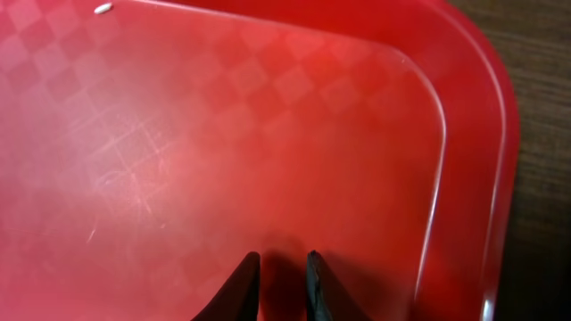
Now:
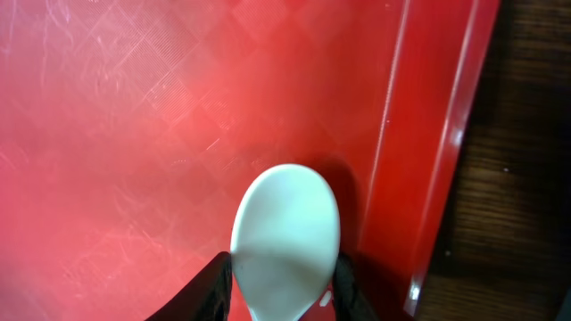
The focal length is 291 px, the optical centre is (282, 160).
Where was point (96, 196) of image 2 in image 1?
out of view
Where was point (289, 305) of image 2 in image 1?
out of view
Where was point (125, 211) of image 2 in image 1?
out of view
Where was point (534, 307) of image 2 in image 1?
out of view
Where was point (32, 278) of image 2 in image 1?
out of view
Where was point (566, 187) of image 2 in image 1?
out of view
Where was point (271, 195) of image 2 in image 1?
out of view
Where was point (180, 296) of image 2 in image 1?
on the gripper
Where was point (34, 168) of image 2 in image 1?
out of view
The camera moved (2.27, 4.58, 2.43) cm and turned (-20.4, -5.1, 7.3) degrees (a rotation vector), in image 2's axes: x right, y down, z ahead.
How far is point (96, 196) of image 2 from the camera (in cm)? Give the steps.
In image 1: out of view, so can't triangulate
Estimated depth ≈ 10.4 cm
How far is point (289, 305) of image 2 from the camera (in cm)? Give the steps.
In image 1: out of view, so can't triangulate
Estimated depth ≈ 9.0 cm
